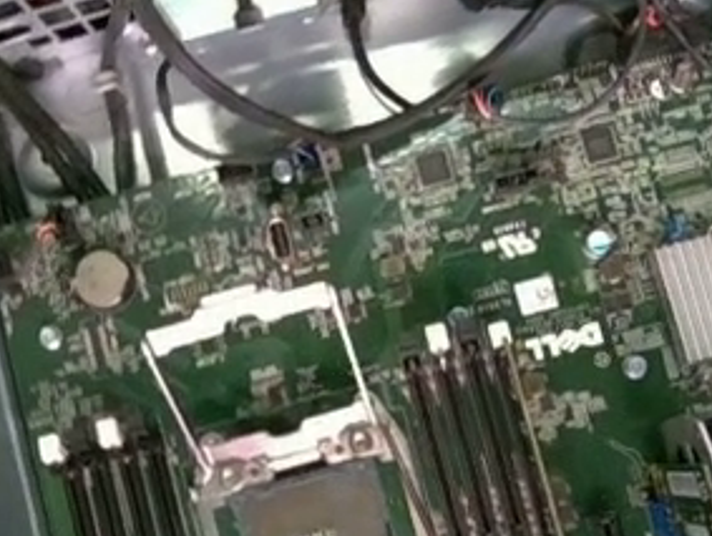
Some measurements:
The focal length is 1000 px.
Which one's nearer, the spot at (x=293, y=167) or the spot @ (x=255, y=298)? The spot @ (x=255, y=298).
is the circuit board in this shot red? No, it's green.
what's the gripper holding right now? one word Nothing
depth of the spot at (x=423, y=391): 338 mm.
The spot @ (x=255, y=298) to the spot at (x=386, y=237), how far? I'd say 69 mm.
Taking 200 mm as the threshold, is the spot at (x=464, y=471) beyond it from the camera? yes
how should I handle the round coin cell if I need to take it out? Release it gently from its holder with a non-metal tool and avoid scraping the board.
